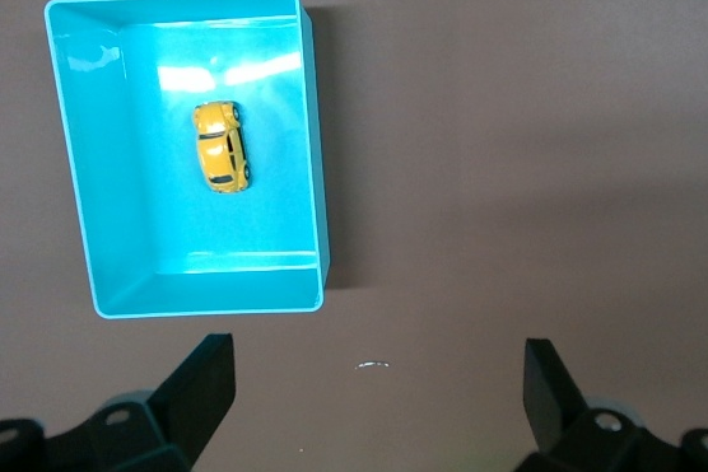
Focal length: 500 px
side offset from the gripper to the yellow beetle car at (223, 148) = 19.9 cm to the left.
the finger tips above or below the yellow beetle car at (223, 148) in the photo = Below.
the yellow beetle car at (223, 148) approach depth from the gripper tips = 38.9 cm.
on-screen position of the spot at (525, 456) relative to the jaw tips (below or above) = Below.
